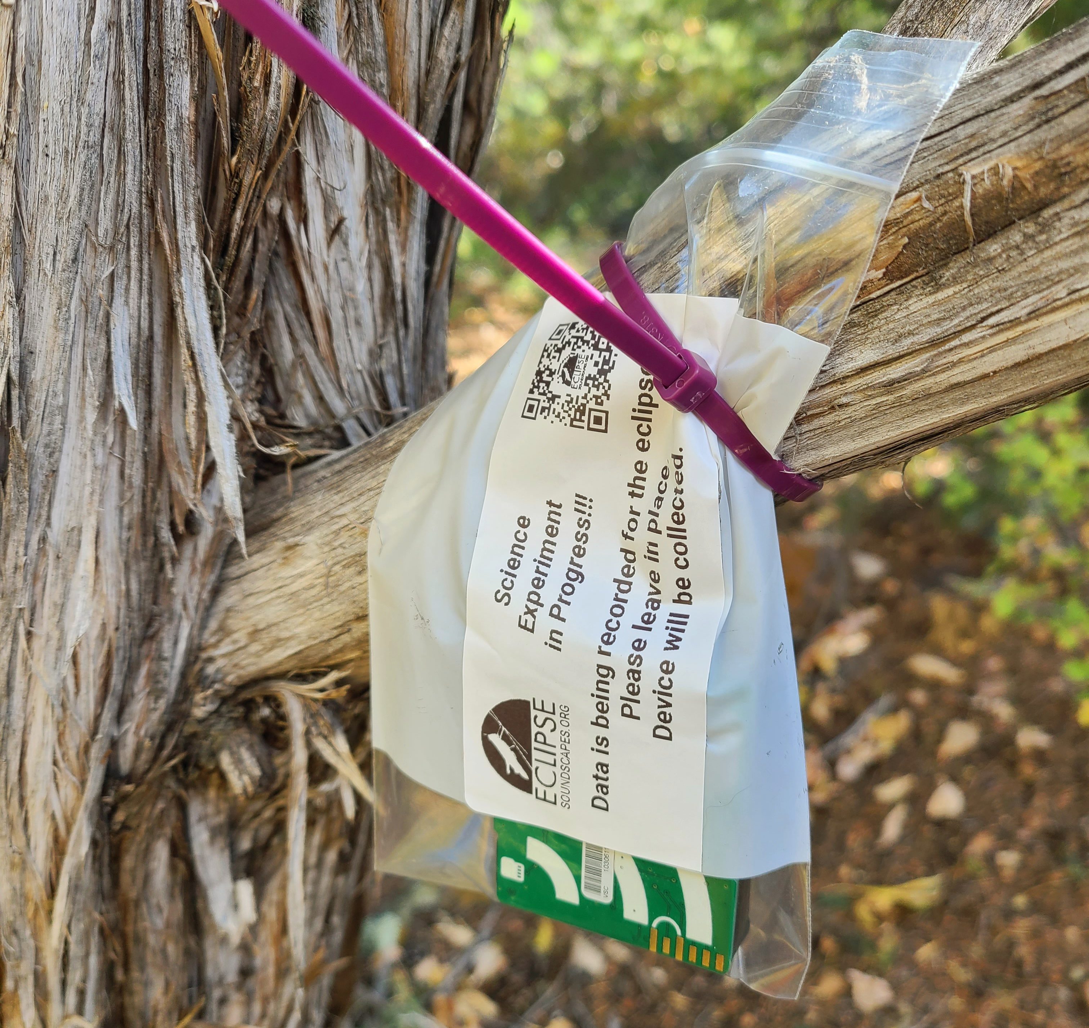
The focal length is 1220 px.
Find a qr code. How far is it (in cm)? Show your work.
Position in the image: (572, 379)
Edges: (562, 424), (585, 325)
Span in the image = √((585 - 562)² + (424 - 325)²) = 102 px
Physical span ≈ 1.9 cm
Depth = focal length × physical span / span in the image = 1220 × 1.9 / 102 = 22.7 cm
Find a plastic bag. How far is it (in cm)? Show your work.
Position in the image: (440, 516)
Edges: (532, 908), (852, 33)
Span in the image = √((852 - 532)² + (908 - 33)²) = 932 px
Physical span ≈ 17.8 cm
Depth = focal length × physical span / span in the image = 1220 × 17.8 / 932 = 23.3 cm
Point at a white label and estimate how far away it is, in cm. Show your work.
Position in the image: (594, 601)
Edges: (581, 323), (594, 841)
Span in the image = √((594 - 581)² + (841 - 323)²) = 518 px
Physical span ≈ 9.8 cm
Depth = focal length × physical span / span in the image = 1220 × 9.8 / 518 = 23.1 cm
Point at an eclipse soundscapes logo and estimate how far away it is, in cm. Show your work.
Position in the image: (530, 747)
Edges: (503, 700), (566, 808)
Span in the image = √((566 - 503)² + (808 - 700)²) = 125 px
Physical span ≈ 2.5 cm
Depth = focal length × physical span / span in the image = 1220 × 2.5 / 125 = 24.4 cm
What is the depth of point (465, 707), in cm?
24.6
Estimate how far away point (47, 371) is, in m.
0.242
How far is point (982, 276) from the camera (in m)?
0.204
